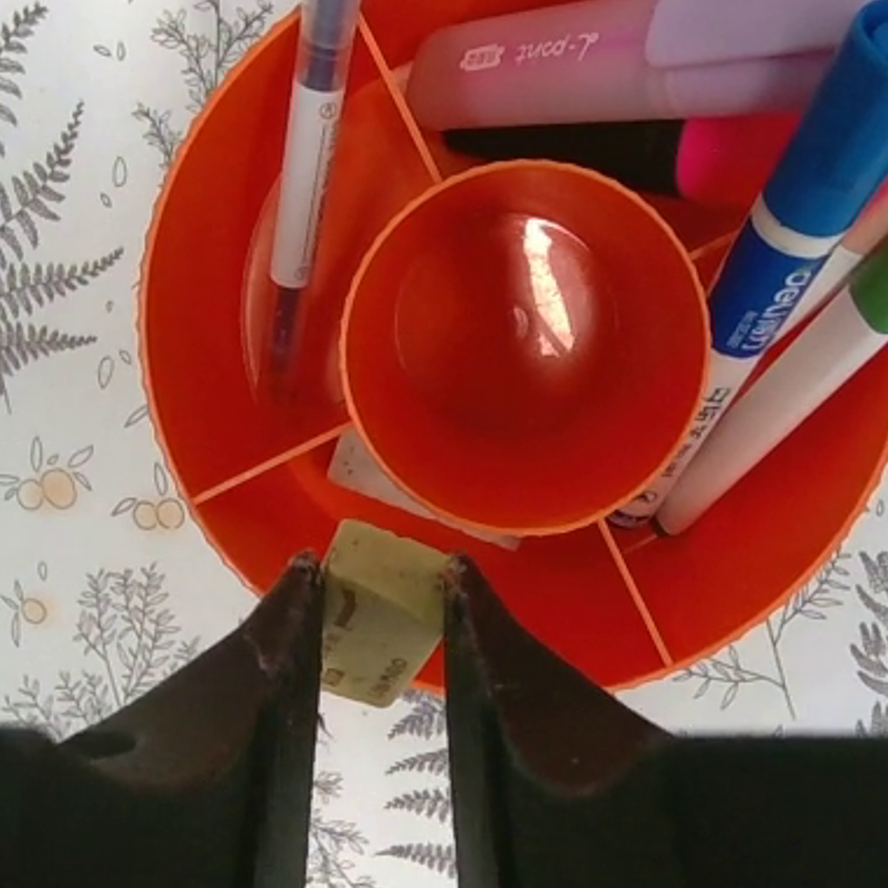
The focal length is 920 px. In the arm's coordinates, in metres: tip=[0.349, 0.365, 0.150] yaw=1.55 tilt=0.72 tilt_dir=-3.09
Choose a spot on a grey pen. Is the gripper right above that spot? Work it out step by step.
Grey pen: pixel (318, 94)
Where the gripper would land: (385, 572)
Offset right in the picture: about -0.016 m
Offset up in the picture: about 0.083 m
Picture right, in the arm's axes = (cos(yaw), sin(yaw)) = (cos(1.55), sin(1.55)) = (0.021, 1.000)
Picture up, in the arm's axes = (-sin(yaw), cos(yaw)) = (-1.000, 0.021)
Move = offset right * picture right + offset up * picture up = -0.016 * (0.021, 1.000) + 0.083 * (-1.000, 0.021) = (-0.083, -0.014) m
New position = tip + move = (0.349, 0.365) + (-0.083, -0.014) = (0.266, 0.351) m
Distance to move = sqrt((-0.083)^2 + (-0.014)^2) = 0.084 m
Lined up (within 0.02 m)? 0.084 >= 0.02, so no
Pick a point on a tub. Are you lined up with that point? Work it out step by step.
Tub: pixel (178, 304)
Where the gripper would land: (385, 572)
Offset right in the picture: about -0.047 m
Offset up in the picture: about 0.043 m
Picture right, in the arm's axes = (cos(yaw), sin(yaw)) = (cos(1.55), sin(1.55)) = (0.021, 1.000)
Picture up, in the arm's axes = (-sin(yaw), cos(yaw)) = (-1.000, 0.021)
Move = offset right * picture right + offset up * picture up = -0.047 * (0.021, 1.000) + 0.043 * (-1.000, 0.021) = (-0.044, -0.046) m
New position = tip + move = (0.349, 0.365) + (-0.044, -0.046) = (0.305, 0.319) m
Distance to move = sqrt((-0.044)^2 + (-0.046)^2) = 0.064 m
Lined up (within 0.02 m)? 0.064 >= 0.02, so no
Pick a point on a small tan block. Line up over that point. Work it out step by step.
Small tan block: pixel (377, 608)
Where the gripper would land: (385, 572)
Offset right in the picture: about -0.001 m
Offset up in the picture: about -0.005 m
Picture right, in the arm's axes = (cos(yaw), sin(yaw)) = (cos(1.55), sin(1.55)) = (0.021, 1.000)
Picture up, in the arm's axes = (-sin(yaw), cos(yaw)) = (-1.000, 0.021)
Move = offset right * picture right + offset up * picture up = -0.001 * (0.021, 1.000) + (-0.005) * (-1.000, 0.021) = (0.005, -0.001) m
New position = tip + move = (0.349, 0.365) + (0.005, -0.001) = (0.354, 0.364) m
Distance to move = sqrt(0.005^2 + (-0.001)^2) = 0.005 m
Lined up before the move (within 0.02 m)? 0.005 < 0.02, so yes
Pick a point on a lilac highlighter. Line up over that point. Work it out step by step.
Lilac highlighter: pixel (697, 36)
Where the gripper would land: (385, 572)
Offset right in the picture: about 0.049 m
Offset up in the picture: about 0.086 m
Picture right, in the arm's axes = (cos(yaw), sin(yaw)) = (cos(1.55), sin(1.55)) = (0.021, 1.000)
Picture up, in the arm's axes = (-sin(yaw), cos(yaw)) = (-1.000, 0.021)
Move = offset right * picture right + offset up * picture up = 0.049 * (0.021, 1.000) + 0.086 * (-1.000, 0.021) = (-0.085, 0.051) m
New position = tip + move = (0.349, 0.365) + (-0.085, 0.051) = (0.264, 0.416) m
Distance to move = sqrt((-0.085)^2 + 0.051^2) = 0.099 m
Lined up before the move (within 0.02 m)? 0.099 >= 0.02, so no
